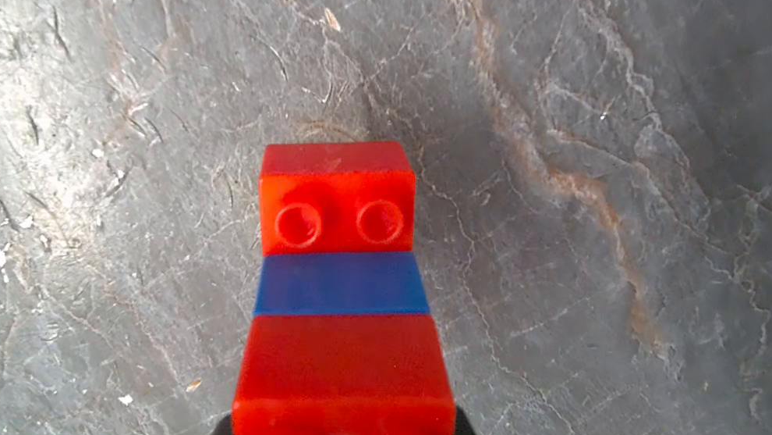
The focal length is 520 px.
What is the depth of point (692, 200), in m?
0.176
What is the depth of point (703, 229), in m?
0.180
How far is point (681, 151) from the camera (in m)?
0.170
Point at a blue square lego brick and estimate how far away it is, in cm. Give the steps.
Location: (311, 284)
Opposite edges: (259, 285), (422, 282)
Size in the image = √((422 − 259)² + (285 − 282)²) = 163 px
Physical size ≈ 3.0 cm
Distance = focal length × physical size ÷ size in the image = 520 × 3.0 ÷ 163 = 9.6 cm
